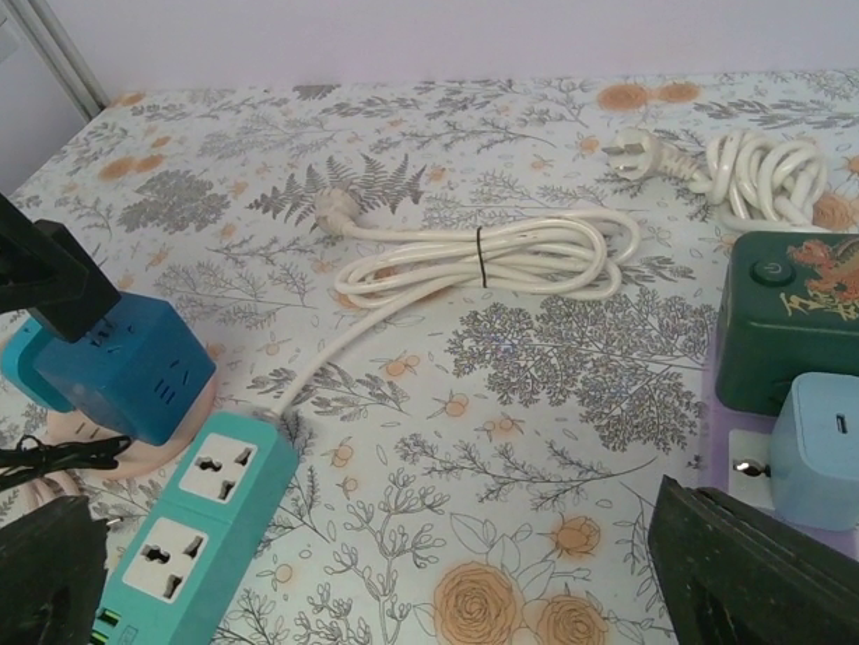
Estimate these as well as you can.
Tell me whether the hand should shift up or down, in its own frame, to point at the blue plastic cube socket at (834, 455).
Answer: down
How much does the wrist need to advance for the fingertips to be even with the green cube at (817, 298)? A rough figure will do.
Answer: 5in
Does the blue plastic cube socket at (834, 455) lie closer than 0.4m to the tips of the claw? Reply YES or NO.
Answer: YES
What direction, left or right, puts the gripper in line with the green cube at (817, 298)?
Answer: right
